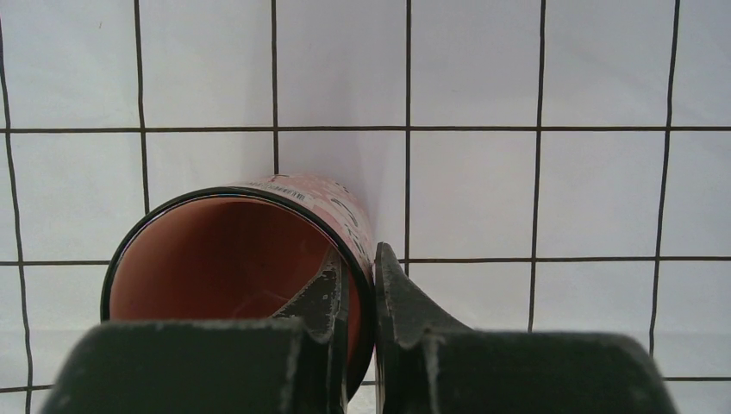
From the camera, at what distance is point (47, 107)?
0.739 feet

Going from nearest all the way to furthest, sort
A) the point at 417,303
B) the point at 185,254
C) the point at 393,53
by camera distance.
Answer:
the point at 417,303, the point at 185,254, the point at 393,53

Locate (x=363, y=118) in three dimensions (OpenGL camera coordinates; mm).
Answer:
(-3, 55, -229)

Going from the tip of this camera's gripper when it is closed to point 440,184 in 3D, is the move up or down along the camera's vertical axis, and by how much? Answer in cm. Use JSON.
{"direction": "up", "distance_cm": 3.1}

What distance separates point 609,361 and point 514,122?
0.731 ft

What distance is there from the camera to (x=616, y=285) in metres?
0.243

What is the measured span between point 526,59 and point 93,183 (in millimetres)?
280

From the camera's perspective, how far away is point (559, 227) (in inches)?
9.40

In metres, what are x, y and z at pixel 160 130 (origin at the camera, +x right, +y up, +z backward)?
(-0.128, 0.047, -0.228)

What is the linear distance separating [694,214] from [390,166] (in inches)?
7.91

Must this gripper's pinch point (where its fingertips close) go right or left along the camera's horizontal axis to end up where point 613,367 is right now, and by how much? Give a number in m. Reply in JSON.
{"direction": "right", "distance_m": 0.022}

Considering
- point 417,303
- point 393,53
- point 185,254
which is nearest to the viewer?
point 417,303

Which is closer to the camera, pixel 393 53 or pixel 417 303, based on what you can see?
pixel 417 303

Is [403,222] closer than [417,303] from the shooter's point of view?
No

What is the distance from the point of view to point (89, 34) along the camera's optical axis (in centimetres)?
22.1

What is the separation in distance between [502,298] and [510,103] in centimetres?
12.5

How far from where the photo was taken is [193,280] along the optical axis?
0.466 feet

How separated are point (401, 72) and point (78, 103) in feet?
0.651

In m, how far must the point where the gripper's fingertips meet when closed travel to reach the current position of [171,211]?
0.071

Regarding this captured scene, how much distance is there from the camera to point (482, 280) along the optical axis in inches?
9.50

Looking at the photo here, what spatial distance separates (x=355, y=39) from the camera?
225 mm

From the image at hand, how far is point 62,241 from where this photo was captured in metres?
0.233

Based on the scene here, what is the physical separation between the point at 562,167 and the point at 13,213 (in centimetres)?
34.7

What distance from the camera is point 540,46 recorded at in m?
0.227

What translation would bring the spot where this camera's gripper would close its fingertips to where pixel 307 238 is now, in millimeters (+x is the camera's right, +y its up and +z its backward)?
(-29, 1, -37)

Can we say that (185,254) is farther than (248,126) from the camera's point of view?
No

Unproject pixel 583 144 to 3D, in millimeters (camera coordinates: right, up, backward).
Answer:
(136, 40, -233)
